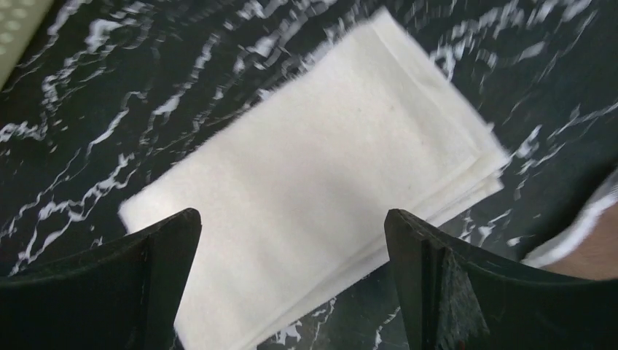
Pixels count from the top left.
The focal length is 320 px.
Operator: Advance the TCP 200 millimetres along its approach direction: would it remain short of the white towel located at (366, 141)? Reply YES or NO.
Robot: NO
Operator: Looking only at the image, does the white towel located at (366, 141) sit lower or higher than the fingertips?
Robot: higher
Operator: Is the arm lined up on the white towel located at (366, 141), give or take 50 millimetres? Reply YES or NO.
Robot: NO
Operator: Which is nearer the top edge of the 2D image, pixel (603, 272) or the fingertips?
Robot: the fingertips
